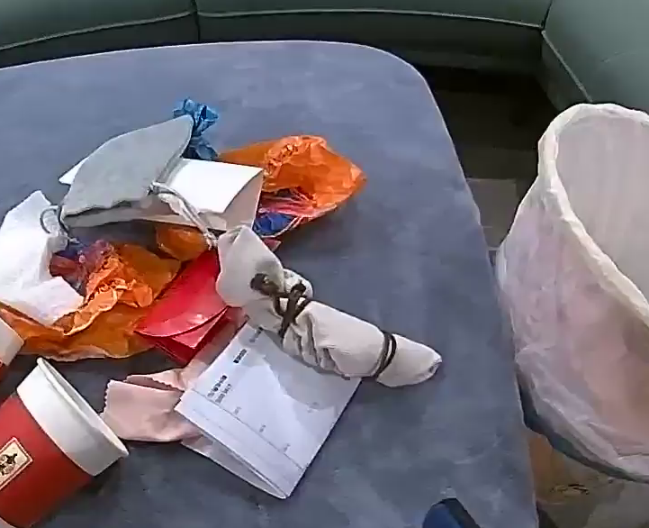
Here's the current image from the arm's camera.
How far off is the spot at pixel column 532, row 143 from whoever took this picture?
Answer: 48.7 inches.
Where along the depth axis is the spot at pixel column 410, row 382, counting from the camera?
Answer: 12.5 inches.
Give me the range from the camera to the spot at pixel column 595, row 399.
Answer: 11.8 inches.
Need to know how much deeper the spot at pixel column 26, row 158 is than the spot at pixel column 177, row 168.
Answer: 3.6 inches.
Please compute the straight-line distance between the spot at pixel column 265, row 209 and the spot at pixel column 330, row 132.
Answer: 5.0 inches.
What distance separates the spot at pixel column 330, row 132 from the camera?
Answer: 18.7 inches.
